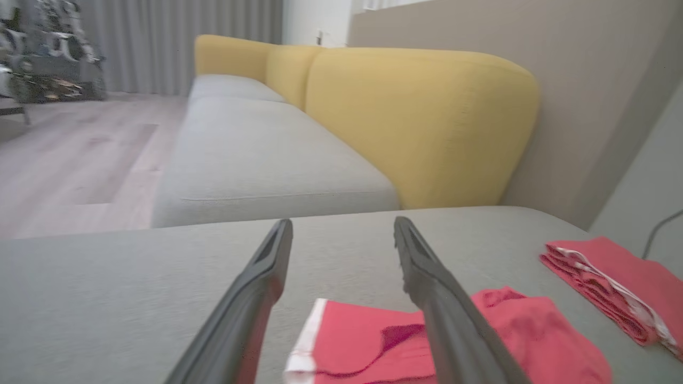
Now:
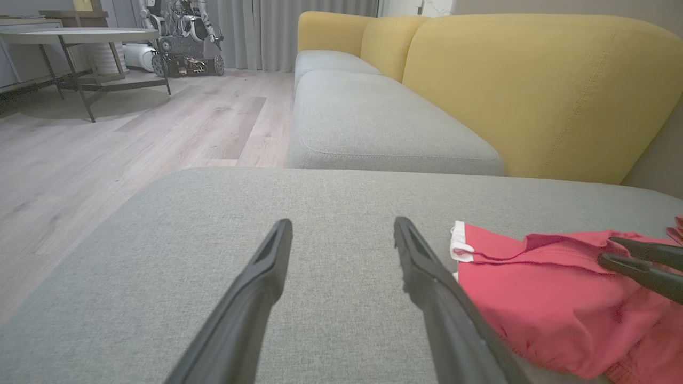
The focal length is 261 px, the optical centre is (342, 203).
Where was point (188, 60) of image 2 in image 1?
[57, 82]
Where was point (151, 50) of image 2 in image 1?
[7, 71]
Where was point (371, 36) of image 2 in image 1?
[274, 63]
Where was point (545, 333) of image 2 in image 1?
out of view
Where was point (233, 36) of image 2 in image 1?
[119, 56]
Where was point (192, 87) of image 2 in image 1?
[62, 114]
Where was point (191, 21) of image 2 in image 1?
[62, 39]
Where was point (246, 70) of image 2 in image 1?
[136, 94]
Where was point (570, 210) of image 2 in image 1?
[451, 250]
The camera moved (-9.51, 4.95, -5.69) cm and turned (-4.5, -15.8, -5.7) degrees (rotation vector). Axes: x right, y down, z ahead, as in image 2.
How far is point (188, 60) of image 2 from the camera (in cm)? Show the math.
Match in image 1: (57, 82)
Lens distortion: too large to triangulate
Depth ~ 265.4 cm
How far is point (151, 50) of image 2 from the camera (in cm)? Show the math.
Match in image 1: (7, 71)
Lens distortion: too large to triangulate
Depth ~ 251.2 cm
